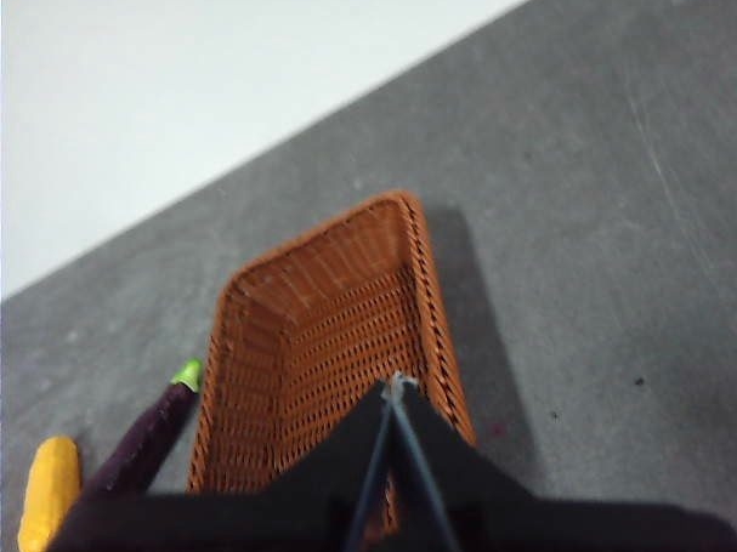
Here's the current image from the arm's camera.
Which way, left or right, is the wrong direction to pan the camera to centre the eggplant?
right

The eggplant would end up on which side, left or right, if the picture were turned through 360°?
left

